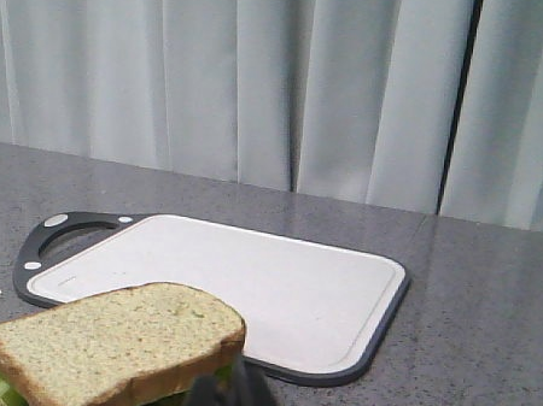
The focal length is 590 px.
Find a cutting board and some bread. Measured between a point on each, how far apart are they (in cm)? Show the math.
Cutting board: pixel (316, 304), depth: about 51.2 cm
Bread: pixel (97, 356), depth: about 33.1 cm
Offset in the image plane: about 15.3 cm
Depth offset = 51.2 - 33.1 = 18.1 cm
Straight-line distance = sqrt(offset in the image plane^2 + depth offset^2) = sqrt(15.3^2 + 18.1^2) = 23.7 cm
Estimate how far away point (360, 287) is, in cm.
54.6
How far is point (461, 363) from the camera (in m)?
0.448
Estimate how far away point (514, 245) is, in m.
0.669
